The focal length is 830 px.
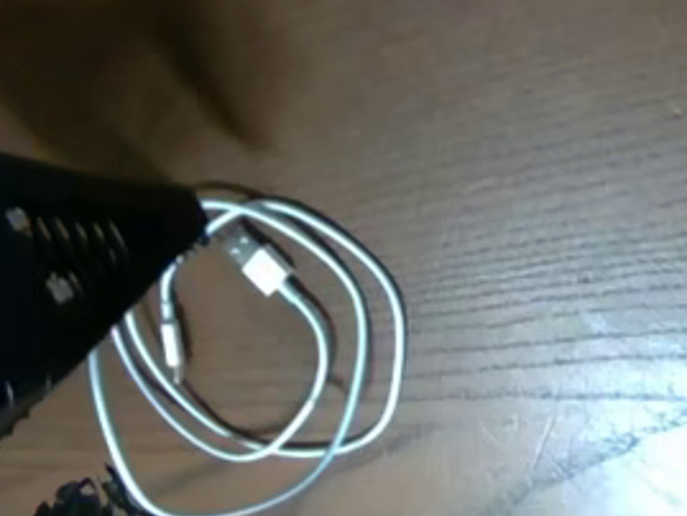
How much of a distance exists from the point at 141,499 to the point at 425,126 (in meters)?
0.218

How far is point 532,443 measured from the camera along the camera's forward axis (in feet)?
0.977

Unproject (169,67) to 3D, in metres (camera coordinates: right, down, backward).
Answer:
(-0.058, -0.066, -0.307)

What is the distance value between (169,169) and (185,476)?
0.442 ft

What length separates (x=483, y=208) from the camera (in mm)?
275

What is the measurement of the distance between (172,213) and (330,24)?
0.079 meters

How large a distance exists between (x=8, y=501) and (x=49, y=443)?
0.159 ft

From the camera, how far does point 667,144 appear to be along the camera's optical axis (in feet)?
0.797

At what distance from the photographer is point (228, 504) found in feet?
1.209

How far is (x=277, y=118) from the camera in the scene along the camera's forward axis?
0.297 m

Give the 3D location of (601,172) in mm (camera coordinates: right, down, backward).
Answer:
(82, -27, -255)

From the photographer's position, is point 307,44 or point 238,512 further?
point 238,512

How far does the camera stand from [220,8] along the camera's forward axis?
11.47 inches

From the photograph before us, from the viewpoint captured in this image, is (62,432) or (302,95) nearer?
(302,95)

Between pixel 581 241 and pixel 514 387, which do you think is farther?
pixel 514 387

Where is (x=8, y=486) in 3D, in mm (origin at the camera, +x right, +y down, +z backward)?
(-150, 105, -418)

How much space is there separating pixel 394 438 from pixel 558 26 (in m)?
0.165

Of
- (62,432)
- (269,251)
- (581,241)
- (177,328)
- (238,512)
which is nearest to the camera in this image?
(581,241)

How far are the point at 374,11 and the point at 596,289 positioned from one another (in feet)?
0.381

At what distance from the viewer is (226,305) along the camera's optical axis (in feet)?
1.092

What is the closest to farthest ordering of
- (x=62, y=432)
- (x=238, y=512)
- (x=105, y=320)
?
(x=105, y=320) < (x=238, y=512) < (x=62, y=432)

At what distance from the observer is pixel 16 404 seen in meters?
0.213

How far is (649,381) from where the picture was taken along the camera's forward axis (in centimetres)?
27.1
